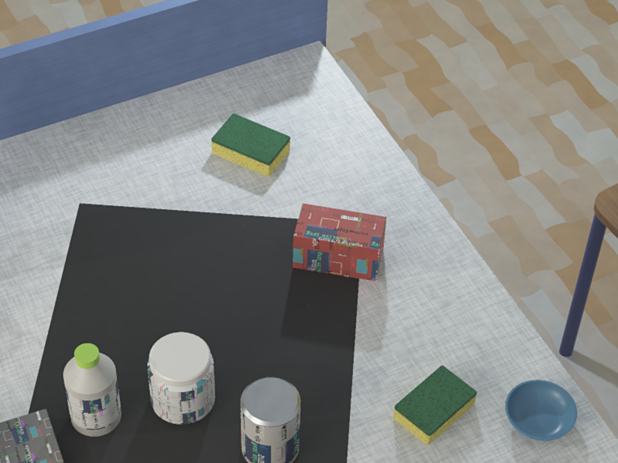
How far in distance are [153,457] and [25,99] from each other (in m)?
0.635

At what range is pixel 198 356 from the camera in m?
1.825

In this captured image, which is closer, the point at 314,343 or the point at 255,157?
the point at 314,343

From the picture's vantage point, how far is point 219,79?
2310 mm

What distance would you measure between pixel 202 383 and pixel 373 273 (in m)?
0.334

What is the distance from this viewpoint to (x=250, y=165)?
2.171 metres

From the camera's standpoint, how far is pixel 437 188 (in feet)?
10.805

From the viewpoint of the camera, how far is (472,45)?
362.1 centimetres

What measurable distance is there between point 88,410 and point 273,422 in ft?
0.796

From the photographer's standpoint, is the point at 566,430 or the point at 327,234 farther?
the point at 327,234

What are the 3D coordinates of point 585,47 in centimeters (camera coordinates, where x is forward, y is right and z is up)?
(362.8, 69.5, 46.4)

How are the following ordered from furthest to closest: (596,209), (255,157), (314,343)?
(596,209)
(255,157)
(314,343)

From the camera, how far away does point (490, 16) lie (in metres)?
3.698

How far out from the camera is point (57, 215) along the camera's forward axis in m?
2.109

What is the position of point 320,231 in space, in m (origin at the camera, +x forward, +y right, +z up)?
(2.009, 0.016, 0.001)

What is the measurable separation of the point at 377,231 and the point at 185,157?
1.169 ft

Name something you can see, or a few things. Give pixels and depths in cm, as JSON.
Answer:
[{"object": "box", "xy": [338, 241], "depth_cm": 199.6}, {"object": "bottle", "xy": [92, 391], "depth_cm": 178.8}]

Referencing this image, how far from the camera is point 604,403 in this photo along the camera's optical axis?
2.911 m
